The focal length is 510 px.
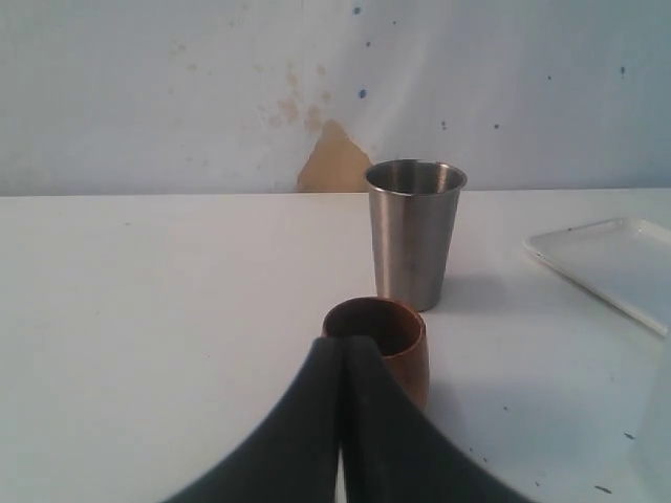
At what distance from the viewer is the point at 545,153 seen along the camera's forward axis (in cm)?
74.2

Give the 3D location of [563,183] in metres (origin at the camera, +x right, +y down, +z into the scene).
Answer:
(0.339, -0.065, 0.766)

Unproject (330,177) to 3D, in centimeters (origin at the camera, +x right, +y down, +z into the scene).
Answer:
(-0.4, -7.5, 75.8)

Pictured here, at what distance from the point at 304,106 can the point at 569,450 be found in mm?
515

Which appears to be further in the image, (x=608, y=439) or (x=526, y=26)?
(x=526, y=26)

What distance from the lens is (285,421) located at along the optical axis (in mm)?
80

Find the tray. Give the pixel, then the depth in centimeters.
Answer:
[619,263], 56.1 centimeters

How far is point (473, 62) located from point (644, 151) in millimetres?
287

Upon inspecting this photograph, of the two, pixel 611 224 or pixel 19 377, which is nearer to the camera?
pixel 19 377

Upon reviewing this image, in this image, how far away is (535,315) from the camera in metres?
0.47

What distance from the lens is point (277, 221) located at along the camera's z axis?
0.66 meters

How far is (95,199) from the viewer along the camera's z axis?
72.8 cm

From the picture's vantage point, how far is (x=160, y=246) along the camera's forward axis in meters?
0.60

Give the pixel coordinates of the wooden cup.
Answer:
(397, 347)

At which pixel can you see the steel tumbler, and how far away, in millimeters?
[414,232], 437 millimeters

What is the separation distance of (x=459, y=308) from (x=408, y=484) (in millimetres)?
438

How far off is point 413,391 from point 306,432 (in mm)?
252

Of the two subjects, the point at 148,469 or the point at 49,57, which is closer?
the point at 148,469

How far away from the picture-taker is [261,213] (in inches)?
26.92

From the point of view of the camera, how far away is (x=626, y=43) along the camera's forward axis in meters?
0.66
